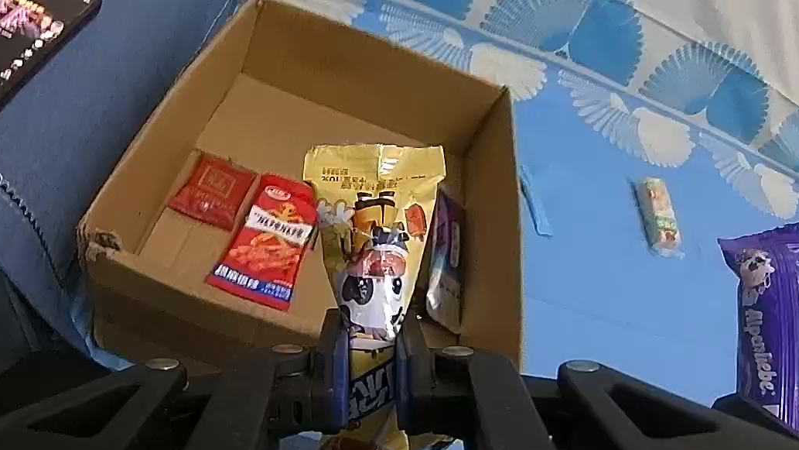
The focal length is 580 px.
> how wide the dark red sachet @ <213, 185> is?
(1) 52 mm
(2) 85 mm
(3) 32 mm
(1) 52 mm
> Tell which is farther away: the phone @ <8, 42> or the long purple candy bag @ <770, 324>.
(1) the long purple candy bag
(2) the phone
(2) the phone
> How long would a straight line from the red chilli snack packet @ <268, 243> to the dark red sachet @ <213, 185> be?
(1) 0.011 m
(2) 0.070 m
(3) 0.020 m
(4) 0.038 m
(2) 0.070 m
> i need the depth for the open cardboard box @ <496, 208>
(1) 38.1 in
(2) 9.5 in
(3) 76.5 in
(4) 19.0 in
(4) 19.0 in
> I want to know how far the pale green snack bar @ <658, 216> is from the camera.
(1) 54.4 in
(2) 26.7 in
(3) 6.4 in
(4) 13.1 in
(2) 26.7 in
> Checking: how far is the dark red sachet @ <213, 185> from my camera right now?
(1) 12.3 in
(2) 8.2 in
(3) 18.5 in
(3) 18.5 in
